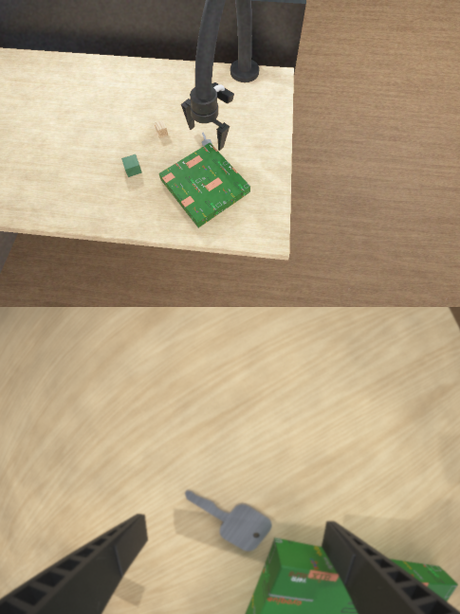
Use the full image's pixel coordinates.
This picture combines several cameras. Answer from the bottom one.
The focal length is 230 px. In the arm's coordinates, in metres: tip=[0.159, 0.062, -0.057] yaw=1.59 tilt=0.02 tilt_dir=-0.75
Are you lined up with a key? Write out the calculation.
Key: pixel (236, 522)
Spot straight below the gripper: (235, 521)
Offset right in the picture ≈ 0.001 m
Offset up in the picture ≈ 0.000 m
Picture right, in the arm's axes = (cos(yaw), sin(yaw)) = (cos(1.59), sin(1.59)) = (-0.019, 1.000)
Picture up, in the arm's axes = (-sin(yaw), cos(yaw)) = (-1.000, -0.019)
Move = offset right * picture right + offset up * picture up = 0.001 * (-0.019, 1.000) + 0.000 * (-1.000, -0.019) = (0.000, 0.001) m
New position = tip + move = (0.159, 0.062) + (0.000, 0.001) = (0.159, 0.063) m
Distance to move = sqrt(0.000^2 + 0.001^2) = 0.001 m
Lined up (within 0.02 m)? 0.001 < 0.02, so yes
